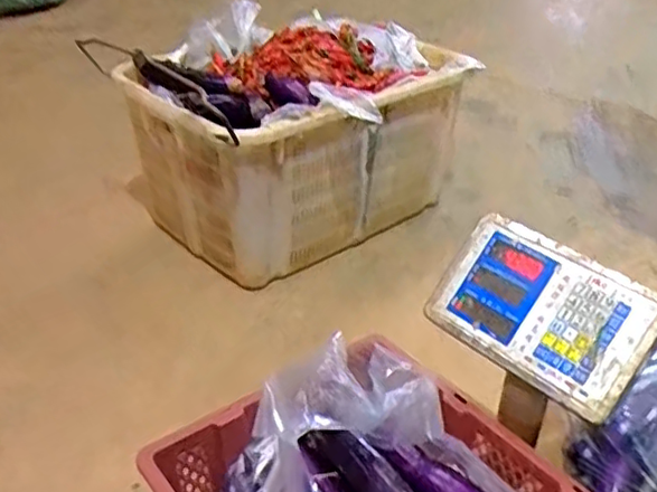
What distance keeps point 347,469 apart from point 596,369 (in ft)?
0.874

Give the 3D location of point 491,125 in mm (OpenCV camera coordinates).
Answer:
(475, -350, 1973)

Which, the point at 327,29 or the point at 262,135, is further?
the point at 327,29

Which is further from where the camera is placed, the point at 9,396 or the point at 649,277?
the point at 649,277

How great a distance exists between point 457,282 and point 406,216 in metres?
0.706

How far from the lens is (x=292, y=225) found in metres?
1.299

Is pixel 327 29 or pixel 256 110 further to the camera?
pixel 327 29

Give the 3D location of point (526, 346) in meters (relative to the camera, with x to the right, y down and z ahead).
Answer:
(0.210, 0.106, 0.719)

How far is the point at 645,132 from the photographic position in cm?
194.8

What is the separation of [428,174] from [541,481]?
34.15 inches

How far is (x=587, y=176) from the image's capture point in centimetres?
176.5

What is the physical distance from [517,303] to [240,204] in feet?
2.128

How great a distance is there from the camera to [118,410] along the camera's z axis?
1.111 m

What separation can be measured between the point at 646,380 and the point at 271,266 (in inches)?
30.60

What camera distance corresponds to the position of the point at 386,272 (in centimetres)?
136.5

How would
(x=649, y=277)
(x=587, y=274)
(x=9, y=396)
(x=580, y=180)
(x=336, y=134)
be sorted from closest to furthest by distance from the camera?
(x=587, y=274), (x=9, y=396), (x=336, y=134), (x=649, y=277), (x=580, y=180)

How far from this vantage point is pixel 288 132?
1146 millimetres

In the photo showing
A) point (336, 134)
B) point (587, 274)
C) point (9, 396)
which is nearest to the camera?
point (587, 274)

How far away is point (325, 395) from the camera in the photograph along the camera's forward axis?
596 millimetres

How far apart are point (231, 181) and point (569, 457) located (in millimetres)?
712

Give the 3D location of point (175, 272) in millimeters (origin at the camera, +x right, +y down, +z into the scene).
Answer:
(-319, 55, 1434)

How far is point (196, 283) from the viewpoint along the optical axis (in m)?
1.379

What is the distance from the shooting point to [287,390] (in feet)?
2.061
